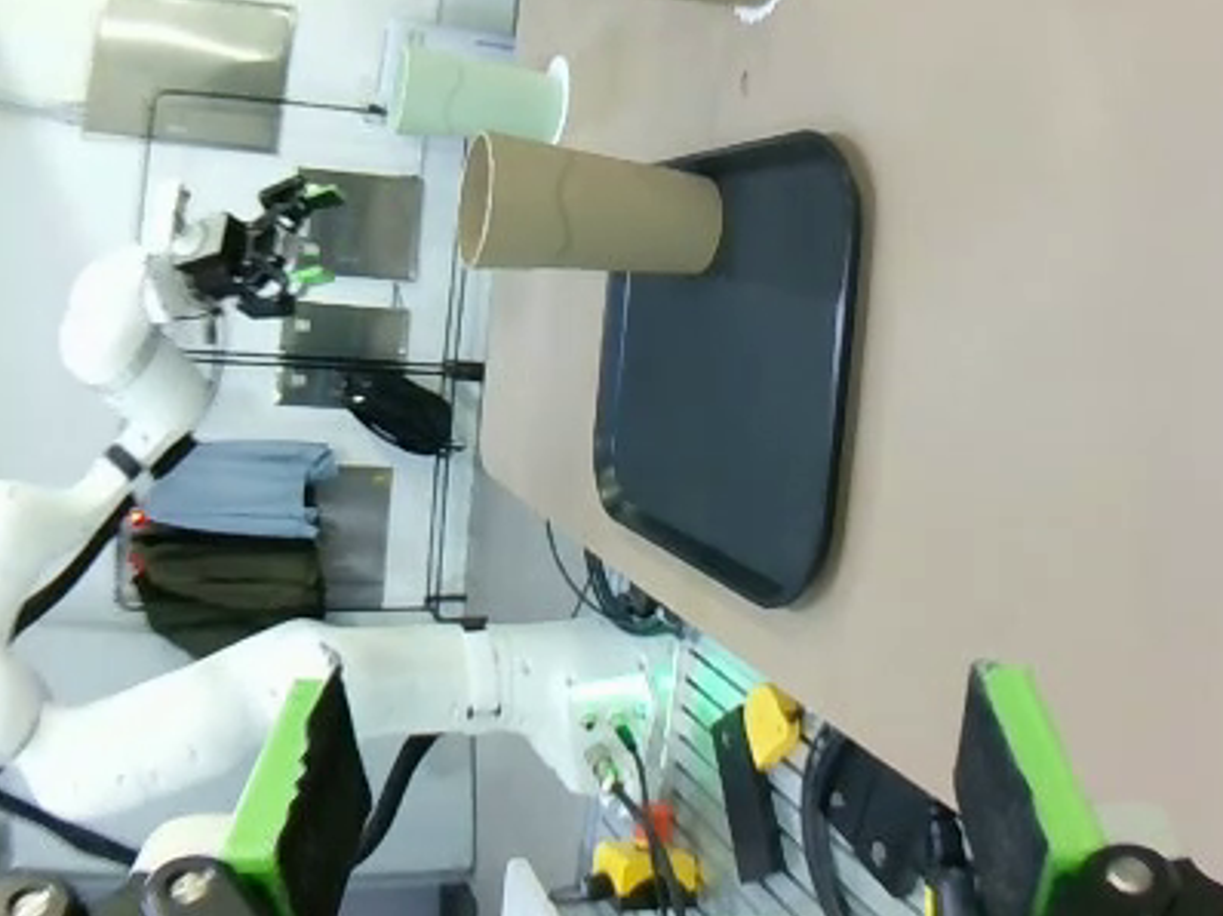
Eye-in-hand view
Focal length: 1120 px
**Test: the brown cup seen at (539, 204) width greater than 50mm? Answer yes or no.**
Yes

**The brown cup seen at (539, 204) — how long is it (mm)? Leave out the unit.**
167

